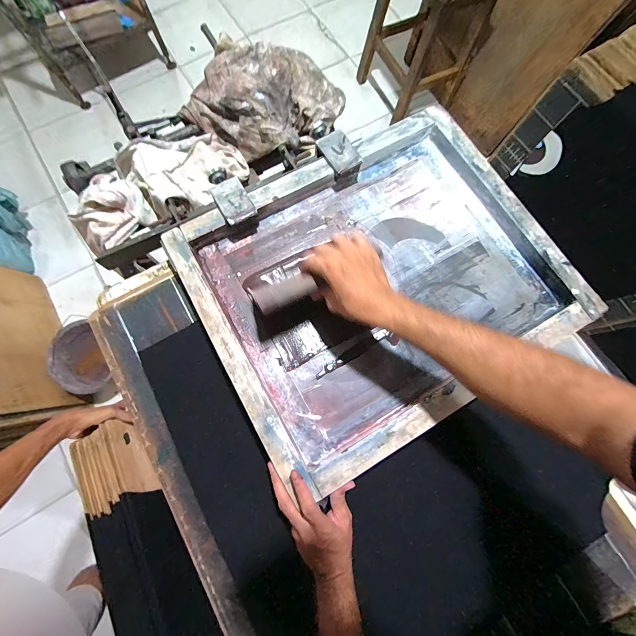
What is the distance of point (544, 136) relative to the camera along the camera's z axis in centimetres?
102.9

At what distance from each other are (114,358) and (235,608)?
0.408 m

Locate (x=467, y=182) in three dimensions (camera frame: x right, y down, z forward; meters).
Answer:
(0.279, -0.252, 0.564)

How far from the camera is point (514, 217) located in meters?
0.525

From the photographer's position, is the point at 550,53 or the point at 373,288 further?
the point at 550,53

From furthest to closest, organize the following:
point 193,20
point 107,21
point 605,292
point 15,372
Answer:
1. point 193,20
2. point 107,21
3. point 605,292
4. point 15,372

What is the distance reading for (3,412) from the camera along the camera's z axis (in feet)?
2.989

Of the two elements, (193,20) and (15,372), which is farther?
(193,20)

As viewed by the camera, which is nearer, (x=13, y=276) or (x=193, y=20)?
(x=13, y=276)

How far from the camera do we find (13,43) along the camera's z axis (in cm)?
155.0

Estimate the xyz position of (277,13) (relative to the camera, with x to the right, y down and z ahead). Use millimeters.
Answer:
(-228, -1703, 1699)

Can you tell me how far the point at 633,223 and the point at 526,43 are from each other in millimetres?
796

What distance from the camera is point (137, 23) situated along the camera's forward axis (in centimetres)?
141.5

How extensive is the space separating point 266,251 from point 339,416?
30.2 cm

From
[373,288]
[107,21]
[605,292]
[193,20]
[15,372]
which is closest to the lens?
[373,288]

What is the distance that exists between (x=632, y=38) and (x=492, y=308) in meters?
1.076

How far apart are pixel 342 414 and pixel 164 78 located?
1957 mm

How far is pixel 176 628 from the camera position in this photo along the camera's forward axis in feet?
1.945

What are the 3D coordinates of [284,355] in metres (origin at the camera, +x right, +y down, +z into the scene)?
(-0.054, 0.061, 0.485)

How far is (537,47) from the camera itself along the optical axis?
3.725 feet

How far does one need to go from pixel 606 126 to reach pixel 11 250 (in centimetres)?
213.8

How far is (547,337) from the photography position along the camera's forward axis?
18.66 inches

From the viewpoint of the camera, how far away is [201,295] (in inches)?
18.55
